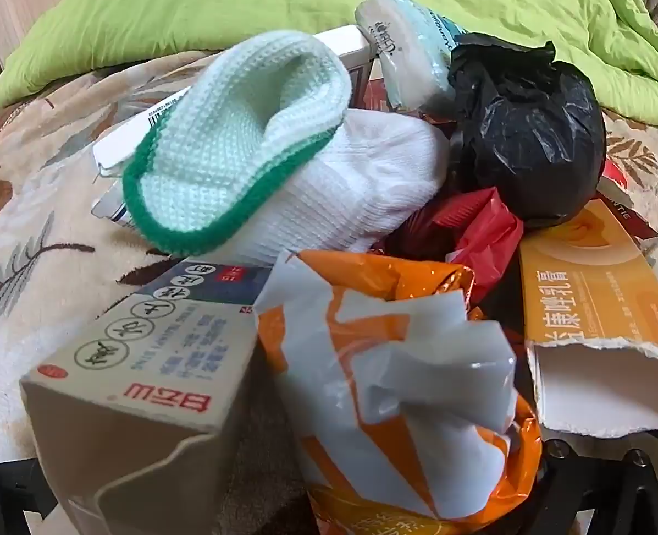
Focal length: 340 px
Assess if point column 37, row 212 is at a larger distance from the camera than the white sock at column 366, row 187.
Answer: yes
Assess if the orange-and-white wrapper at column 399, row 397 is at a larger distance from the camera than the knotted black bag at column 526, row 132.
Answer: no
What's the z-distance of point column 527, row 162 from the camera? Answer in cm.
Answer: Point column 527, row 162 sits about 7.8cm away.
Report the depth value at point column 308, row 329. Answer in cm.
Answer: Depth: 5.8cm.
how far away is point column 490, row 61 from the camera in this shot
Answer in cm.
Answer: That's 8.5cm.
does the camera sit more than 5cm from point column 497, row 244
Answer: yes
